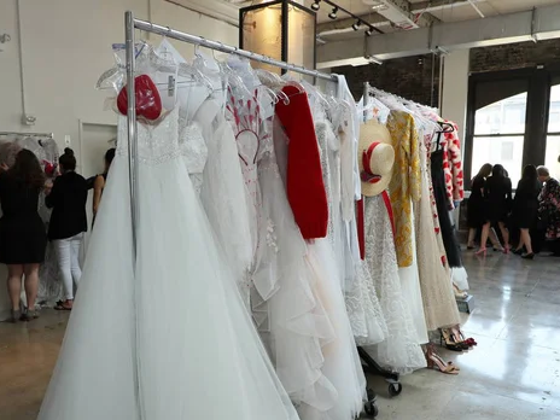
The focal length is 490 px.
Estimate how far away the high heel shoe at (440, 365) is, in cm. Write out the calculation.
Opposite edges: (426, 355), (459, 372)
True span across the line of sight ≈ 25.4 cm
Apparent span = sqrt((459 - 426)^2 + (372 - 355)^2) = 37 px
Distance from the camera = focal length * true span / apparent span = 490 * 25.4 / 37 = 336.4 cm
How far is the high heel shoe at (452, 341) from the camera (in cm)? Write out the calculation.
Opposite edges: (440, 329), (468, 349)
True span across the line of sight ≈ 26.1 cm
Apparent span = sqrt((468 - 440)^2 + (349 - 329)^2) = 34 px
Distance from the camera = focal length * true span / apparent span = 490 * 26.1 / 34 = 376.1 cm
